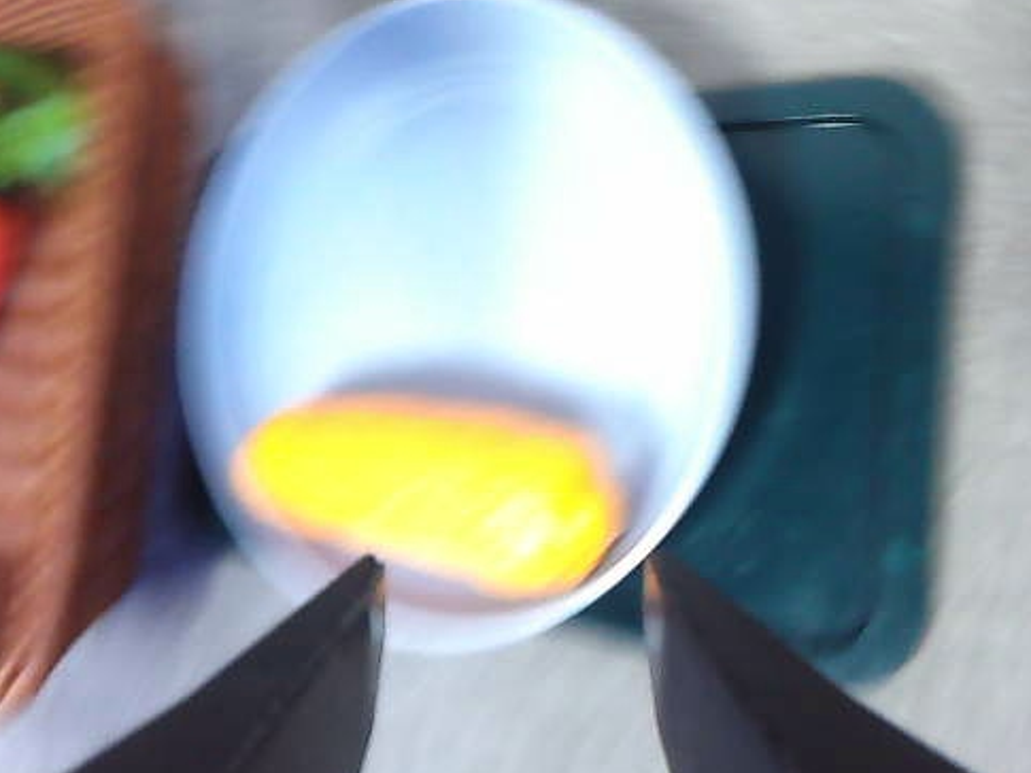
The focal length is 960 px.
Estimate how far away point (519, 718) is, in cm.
29.6
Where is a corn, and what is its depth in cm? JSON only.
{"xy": [487, 495], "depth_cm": 25.2}
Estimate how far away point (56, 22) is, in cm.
38.5
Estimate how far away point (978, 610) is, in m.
0.236
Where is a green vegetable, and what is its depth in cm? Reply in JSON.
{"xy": [20, 132], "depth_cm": 37.5}
